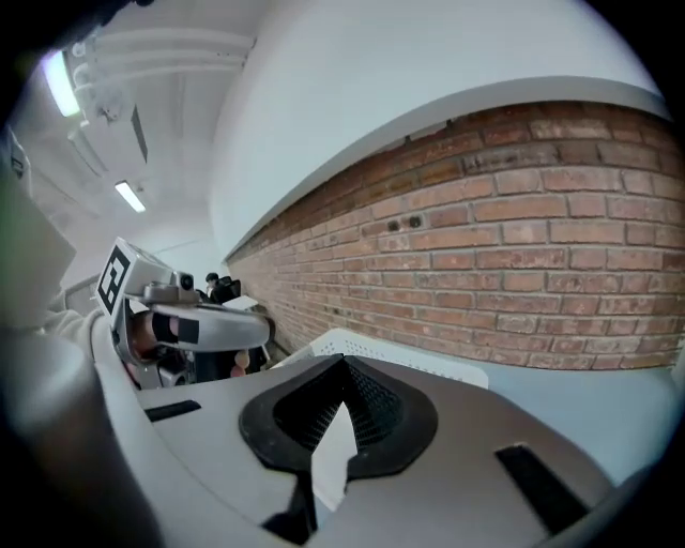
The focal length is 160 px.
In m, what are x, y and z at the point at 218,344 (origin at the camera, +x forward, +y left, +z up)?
(0.104, 0.097, -0.053)

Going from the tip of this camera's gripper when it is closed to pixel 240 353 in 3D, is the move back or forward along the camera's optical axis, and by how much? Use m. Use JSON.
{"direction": "forward", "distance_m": 0.025}

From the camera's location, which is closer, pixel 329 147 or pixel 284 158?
pixel 329 147

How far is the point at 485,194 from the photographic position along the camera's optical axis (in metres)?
0.285

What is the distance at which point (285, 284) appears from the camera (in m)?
1.200

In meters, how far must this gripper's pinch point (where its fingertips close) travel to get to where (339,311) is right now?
0.724

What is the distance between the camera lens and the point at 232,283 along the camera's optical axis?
2.321 m

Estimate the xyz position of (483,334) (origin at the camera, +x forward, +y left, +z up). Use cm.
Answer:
(37.3, -41.4, -16.8)

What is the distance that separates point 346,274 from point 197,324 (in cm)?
62.0

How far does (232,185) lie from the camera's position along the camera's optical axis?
112.3cm

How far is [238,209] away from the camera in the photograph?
1143 mm

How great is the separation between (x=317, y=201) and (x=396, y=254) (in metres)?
0.429

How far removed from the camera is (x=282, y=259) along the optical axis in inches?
44.04

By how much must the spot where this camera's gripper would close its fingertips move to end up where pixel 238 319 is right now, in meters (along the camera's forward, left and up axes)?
(0.009, 0.077, 0.019)

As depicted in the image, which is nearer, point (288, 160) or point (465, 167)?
point (465, 167)

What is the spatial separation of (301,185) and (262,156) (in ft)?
1.208

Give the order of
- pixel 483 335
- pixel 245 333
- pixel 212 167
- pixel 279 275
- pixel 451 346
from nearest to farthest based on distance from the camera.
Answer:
1. pixel 245 333
2. pixel 483 335
3. pixel 451 346
4. pixel 279 275
5. pixel 212 167

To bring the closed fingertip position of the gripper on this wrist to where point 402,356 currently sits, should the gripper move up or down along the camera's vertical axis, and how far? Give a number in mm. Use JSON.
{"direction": "down", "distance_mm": 101}

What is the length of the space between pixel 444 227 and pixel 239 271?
2.878m

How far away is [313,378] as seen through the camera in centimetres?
7.3

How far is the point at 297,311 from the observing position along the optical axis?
1.199 meters

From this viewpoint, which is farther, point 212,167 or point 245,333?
point 212,167

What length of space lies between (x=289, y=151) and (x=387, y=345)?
2.309 feet

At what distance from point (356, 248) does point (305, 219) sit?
1.128 feet

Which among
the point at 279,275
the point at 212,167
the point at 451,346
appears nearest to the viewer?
the point at 451,346

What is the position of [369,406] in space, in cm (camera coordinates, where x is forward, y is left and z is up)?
(7.3, -1.5, -6.9)

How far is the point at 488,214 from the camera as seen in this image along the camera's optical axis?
29.5 centimetres
